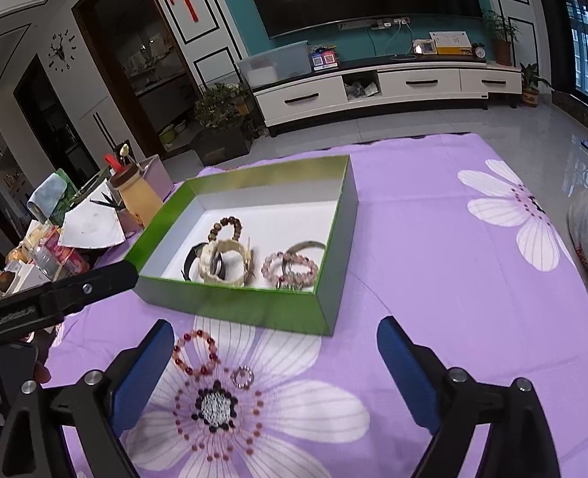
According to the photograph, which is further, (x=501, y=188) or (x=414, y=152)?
(x=414, y=152)

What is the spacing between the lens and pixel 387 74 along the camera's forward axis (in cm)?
142.2

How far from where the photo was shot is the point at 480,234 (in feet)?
0.85

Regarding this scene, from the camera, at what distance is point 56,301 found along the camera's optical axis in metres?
0.08

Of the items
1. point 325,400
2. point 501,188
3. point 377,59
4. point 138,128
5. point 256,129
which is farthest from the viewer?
point 138,128

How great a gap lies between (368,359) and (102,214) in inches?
22.95

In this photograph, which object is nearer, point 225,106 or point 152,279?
point 152,279

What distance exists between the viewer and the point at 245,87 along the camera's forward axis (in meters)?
1.78

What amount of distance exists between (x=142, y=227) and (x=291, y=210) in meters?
0.31

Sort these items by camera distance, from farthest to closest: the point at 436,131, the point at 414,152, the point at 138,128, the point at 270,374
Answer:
the point at 138,128 > the point at 436,131 > the point at 414,152 > the point at 270,374

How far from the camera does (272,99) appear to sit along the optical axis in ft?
5.38

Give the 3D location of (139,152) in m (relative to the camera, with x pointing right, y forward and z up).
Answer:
(-1.614, 2.382, 0.930)

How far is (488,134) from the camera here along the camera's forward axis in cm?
121.6

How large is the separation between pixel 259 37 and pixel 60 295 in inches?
84.55

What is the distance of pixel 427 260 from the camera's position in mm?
262

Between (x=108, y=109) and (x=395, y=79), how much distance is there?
262.1cm

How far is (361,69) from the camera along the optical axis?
1437mm

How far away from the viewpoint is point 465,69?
1.25 metres

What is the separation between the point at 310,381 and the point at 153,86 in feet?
11.63

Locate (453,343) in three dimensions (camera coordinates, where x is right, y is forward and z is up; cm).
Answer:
(14.2, 19.1, -8.9)

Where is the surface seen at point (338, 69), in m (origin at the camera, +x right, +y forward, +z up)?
(0.302, 1.473, 1.103)

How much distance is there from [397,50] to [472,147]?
1.74 metres

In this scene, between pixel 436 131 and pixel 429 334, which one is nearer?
pixel 429 334
